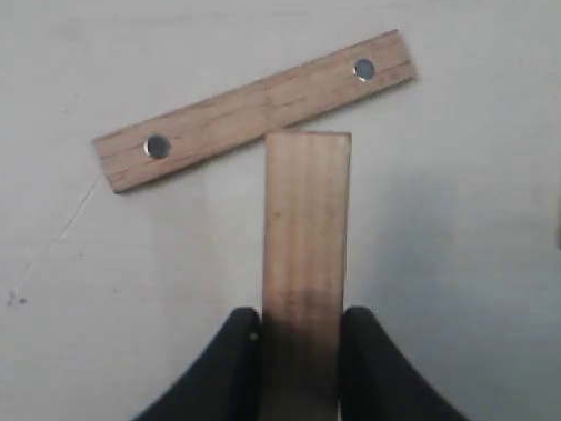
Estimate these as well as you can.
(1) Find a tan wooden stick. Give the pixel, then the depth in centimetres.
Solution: [306, 239], 10.3 cm
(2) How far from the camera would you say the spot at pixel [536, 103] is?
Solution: 21.9 cm.
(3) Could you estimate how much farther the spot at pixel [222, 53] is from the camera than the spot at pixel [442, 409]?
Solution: 12.1 cm.
